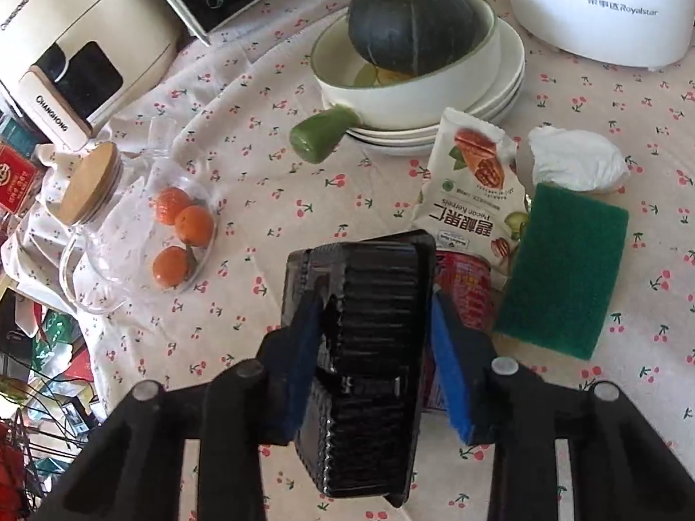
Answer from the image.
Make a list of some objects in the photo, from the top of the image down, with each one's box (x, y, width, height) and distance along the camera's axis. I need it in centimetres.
- white plate: [350, 19, 175, 123], 22.9 cm
- white plate: [353, 89, 167, 69], 24.2 cm
- white snack packet: [412, 108, 116, 183], 22.2 cm
- glass teapot: [49, 142, 166, 173], 22.3 cm
- green sponge: [495, 184, 134, 176], 16.2 cm
- orange fruit: [155, 186, 37, 39], 31.4 cm
- orange fruit: [175, 205, 39, 43], 29.2 cm
- orange fruit: [152, 246, 40, 42], 27.3 cm
- red can: [424, 250, 68, 160], 17.0 cm

